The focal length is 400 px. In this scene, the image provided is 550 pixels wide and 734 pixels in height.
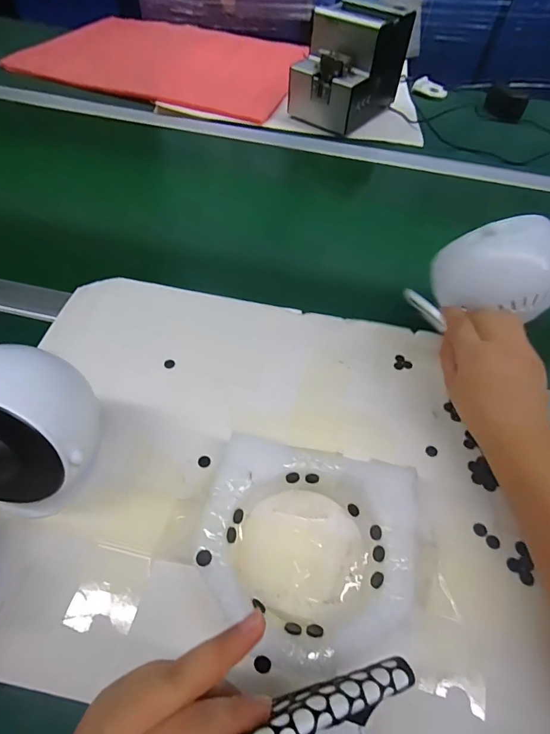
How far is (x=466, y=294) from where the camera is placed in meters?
0.353

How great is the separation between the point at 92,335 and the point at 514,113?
0.897 meters

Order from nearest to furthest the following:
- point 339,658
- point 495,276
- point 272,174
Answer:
point 339,658, point 495,276, point 272,174

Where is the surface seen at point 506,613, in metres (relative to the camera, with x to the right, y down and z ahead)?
(0.166, 0.176, 0.287)

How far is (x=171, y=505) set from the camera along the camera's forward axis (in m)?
0.313

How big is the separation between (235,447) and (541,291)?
0.919ft

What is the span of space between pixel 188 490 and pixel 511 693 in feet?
0.832

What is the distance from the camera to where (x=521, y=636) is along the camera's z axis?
10.89 inches

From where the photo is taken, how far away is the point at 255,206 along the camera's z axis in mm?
1139

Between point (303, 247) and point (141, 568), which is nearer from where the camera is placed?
point (141, 568)

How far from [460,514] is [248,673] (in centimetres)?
20.0

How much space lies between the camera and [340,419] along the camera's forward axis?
0.380 meters

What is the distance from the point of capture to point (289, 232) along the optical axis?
46.27 inches

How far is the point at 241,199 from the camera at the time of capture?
1.124 meters

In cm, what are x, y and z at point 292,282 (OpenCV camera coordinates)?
(5.3, -26.3, 122.5)

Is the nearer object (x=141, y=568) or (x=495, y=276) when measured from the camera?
(x=141, y=568)

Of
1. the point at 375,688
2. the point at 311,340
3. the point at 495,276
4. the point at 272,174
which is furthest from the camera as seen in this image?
the point at 272,174

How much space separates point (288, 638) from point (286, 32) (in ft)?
3.923

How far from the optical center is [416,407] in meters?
0.375

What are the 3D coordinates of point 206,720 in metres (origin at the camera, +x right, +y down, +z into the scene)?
(-0.029, 0.148, 0.167)

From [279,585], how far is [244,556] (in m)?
0.032

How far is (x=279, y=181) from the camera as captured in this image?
110.8 cm
